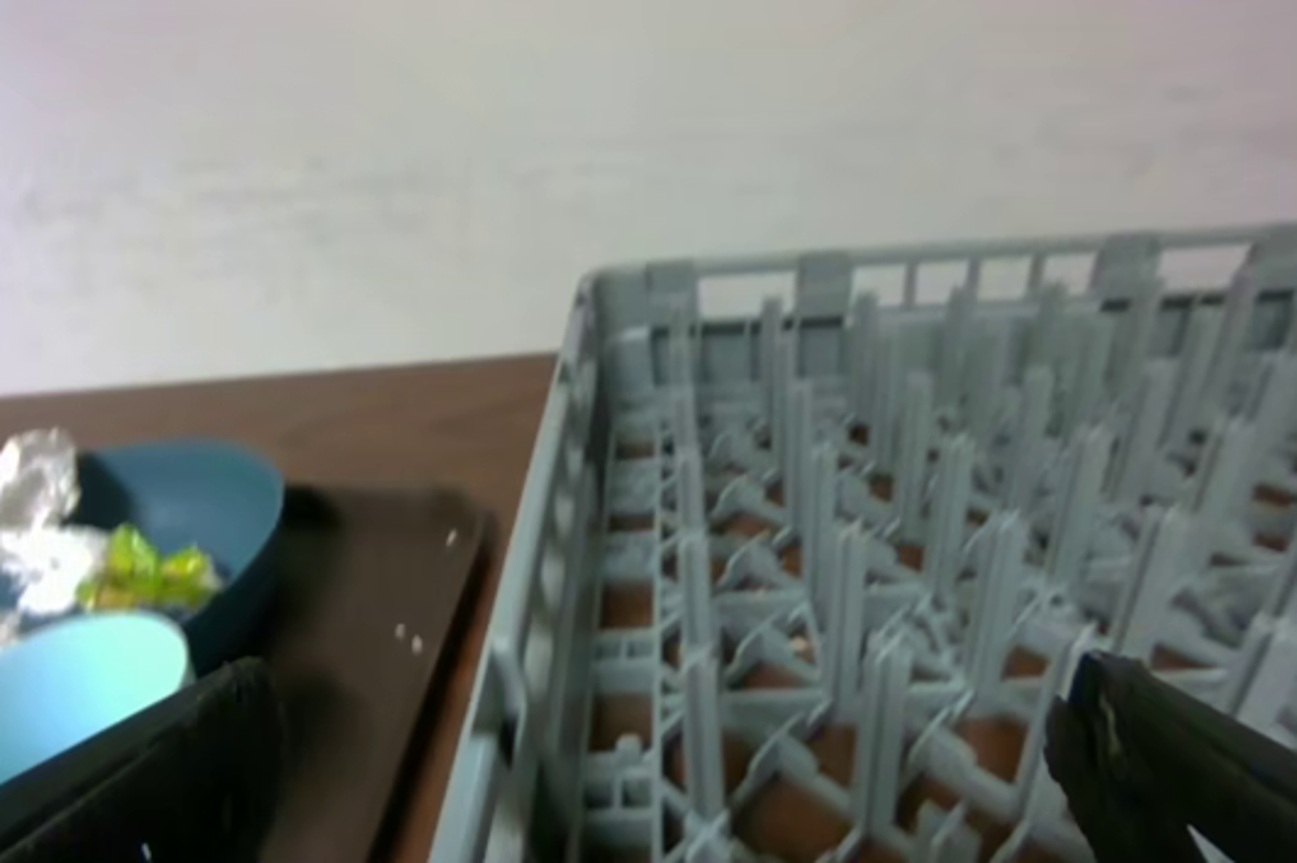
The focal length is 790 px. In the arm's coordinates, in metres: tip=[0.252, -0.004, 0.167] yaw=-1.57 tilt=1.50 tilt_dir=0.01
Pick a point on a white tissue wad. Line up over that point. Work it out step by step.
White tissue wad: at (18, 539)
Going straight down, the gripper lands: below the picture
Error right in the picture ≈ -0.328 m
Error up in the picture ≈ 0.242 m
Picture right, in the arm's axes = (cos(yaw), sin(yaw)) = (cos(-1.57), sin(-1.57)) = (0.001, -1.000)
Picture up, in the arm's axes = (-sin(yaw), cos(yaw)) = (1.000, 0.001)
Move = error right * picture right + error up * picture up = -0.328 * (0.001, -1.000) + 0.242 * (1.000, 0.001) = (0.242, 0.328) m
New position = tip + move = (0.252, -0.004) + (0.242, 0.328) = (0.494, 0.324) m
Length of the move = sqrt(0.242^2 + 0.328^2) = 0.408 m
Lined up before moving (within 0.02 m)? 0.408 >= 0.02, so no
